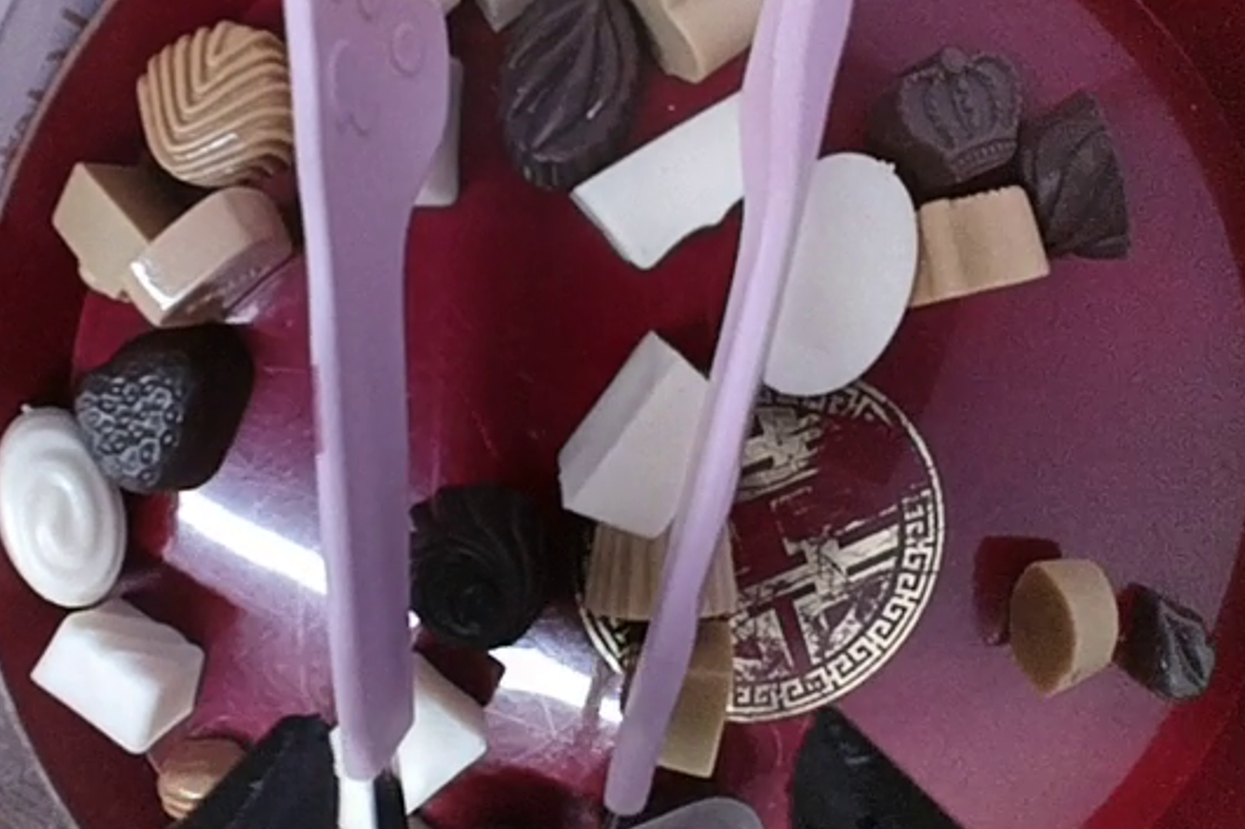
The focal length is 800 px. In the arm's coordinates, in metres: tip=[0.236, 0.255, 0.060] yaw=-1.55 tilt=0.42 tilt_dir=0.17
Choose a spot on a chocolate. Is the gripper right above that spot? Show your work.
Chocolate: pixel (569, 78)
Spot straight below the gripper: (577, 631)
Error right in the image ≈ 0.001 m
Error up in the image ≈ 0.094 m
Image right, in the arm's axes = (cos(yaw), sin(yaw)) = (cos(-1.55), sin(-1.55)) = (0.021, -1.000)
Image up, in the arm's axes = (-sin(yaw), cos(yaw)) = (1.000, 0.021)
Move = error right × image right + error up × image up = 0.001 × (0.021, -1.000) + 0.094 × (1.000, 0.021) = (0.094, 0.001) m
Goal = tip + move = (0.236, 0.255) + (0.094, 0.001) = (0.330, 0.256) m
Length of the move = √(0.094² + 0.001²) = 0.094 m
Lined up (within 0.02 m)? 0.094 ≥ 0.02, so no
